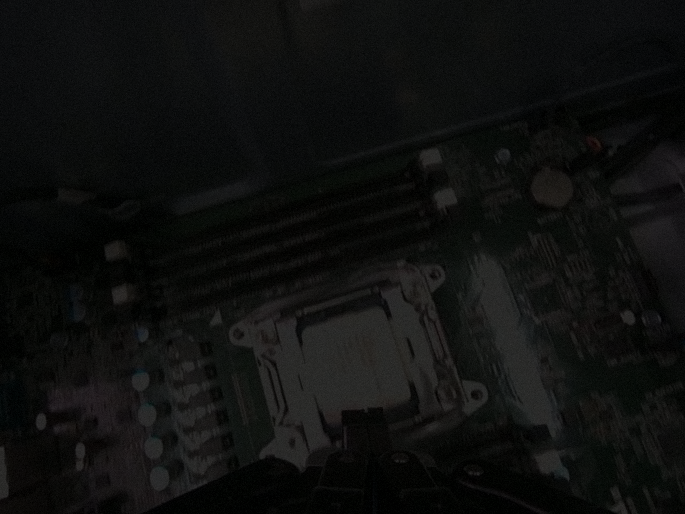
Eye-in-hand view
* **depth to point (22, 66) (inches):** 4.1
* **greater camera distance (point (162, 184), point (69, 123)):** point (162, 184)
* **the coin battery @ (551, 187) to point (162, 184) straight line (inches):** 7.0
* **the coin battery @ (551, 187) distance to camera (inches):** 7.9
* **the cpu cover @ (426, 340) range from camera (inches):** 7.3
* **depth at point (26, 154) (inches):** 5.4
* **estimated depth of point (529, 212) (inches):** 8.0
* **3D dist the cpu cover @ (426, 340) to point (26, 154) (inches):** 6.5
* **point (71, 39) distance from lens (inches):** 4.0
